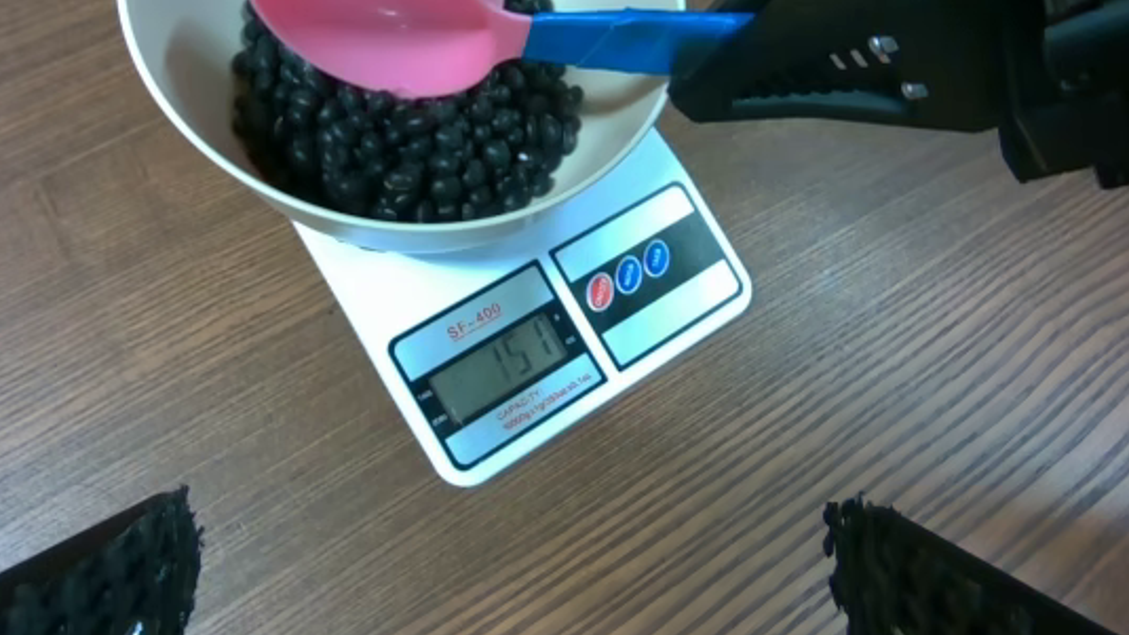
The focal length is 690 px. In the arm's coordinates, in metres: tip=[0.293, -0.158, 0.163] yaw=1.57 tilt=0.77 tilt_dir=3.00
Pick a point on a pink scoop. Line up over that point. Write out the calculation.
Pink scoop: pixel (383, 1)
Going straight down, the gripper lands at: (467, 516)
Error right in the picture: about -0.034 m
Error up in the picture: about 0.142 m
Picture right, in the arm's axes = (cos(yaw), sin(yaw)) = (cos(1.57), sin(1.57)) = (0.001, 1.000)
Picture up, in the arm's axes = (-sin(yaw), cos(yaw)) = (-1.000, 0.001)
Move = error right * picture right + error up * picture up = -0.034 * (0.001, 1.000) + 0.142 * (-1.000, 0.001) = (-0.142, -0.034) m
Goal = tip + move = (0.293, -0.158) + (-0.142, -0.034) = (0.151, -0.192) m
Length of the move = sqrt((-0.142)^2 + (-0.034)^2) = 0.146 m
Lined up to begin with (within 0.02 m)? 0.146 >= 0.02, so no
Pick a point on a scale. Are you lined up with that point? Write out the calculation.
Scale: pixel (562, 323)
Going straight down, the gripper lands at: (467, 516)
Error right in the picture: about 0.034 m
Error up in the picture: about 0.073 m
Picture right, in the arm's axes = (cos(yaw), sin(yaw)) = (cos(1.57), sin(1.57)) = (0.001, 1.000)
Picture up, in the arm's axes = (-sin(yaw), cos(yaw)) = (-1.000, 0.001)
Move = error right * picture right + error up * picture up = 0.034 * (0.001, 1.000) + 0.073 * (-1.000, 0.001) = (-0.073, 0.034) m
Goal = tip + move = (0.293, -0.158) + (-0.073, 0.034) = (0.220, -0.124) m
Length of the move = sqrt((-0.073)^2 + 0.034^2) = 0.081 m
Lined up (within 0.02 m)? 0.081 >= 0.02, so no
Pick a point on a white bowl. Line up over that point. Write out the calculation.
White bowl: pixel (171, 91)
Going straight down, the gripper lands at: (467, 516)
Error right in the picture: about -0.090 m
Error up in the picture: about 0.112 m
Picture right, in the arm's axes = (cos(yaw), sin(yaw)) = (cos(1.57), sin(1.57)) = (0.001, 1.000)
Picture up, in the arm's axes = (-sin(yaw), cos(yaw)) = (-1.000, 0.001)
Move = error right * picture right + error up * picture up = -0.090 * (0.001, 1.000) + 0.112 * (-1.000, 0.001) = (-0.112, -0.090) m
Goal = tip + move = (0.293, -0.158) + (-0.112, -0.090) = (0.181, -0.248) m
Length of the move = sqrt((-0.112)^2 + (-0.090)^2) = 0.144 m
Lined up to begin with (within 0.02 m)? 0.144 >= 0.02, so no
